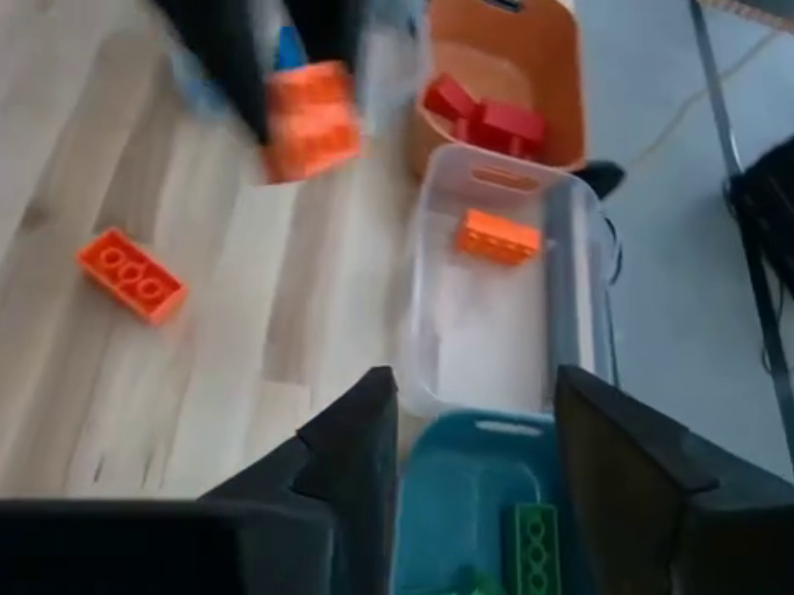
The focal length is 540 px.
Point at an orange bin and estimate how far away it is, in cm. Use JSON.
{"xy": [505, 43], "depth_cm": 54.7}
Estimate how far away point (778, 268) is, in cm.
188.6
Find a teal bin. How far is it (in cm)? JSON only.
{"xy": [483, 465], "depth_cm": 39.6}
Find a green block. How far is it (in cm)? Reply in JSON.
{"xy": [531, 571], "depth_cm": 36.0}
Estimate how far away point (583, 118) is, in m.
0.47
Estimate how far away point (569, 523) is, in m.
0.37
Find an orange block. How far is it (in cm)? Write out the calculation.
Pixel: (119, 265)
Edge pixels: (92, 242), (174, 311)
Apparent size = √((174 - 92)² + (311 - 242)²) = 107 px
Real size ≈ 7.1 cm
Distance from the camera = focal length · real size / apparent size = 540 · 7.1 / 107 = 35.8 cm
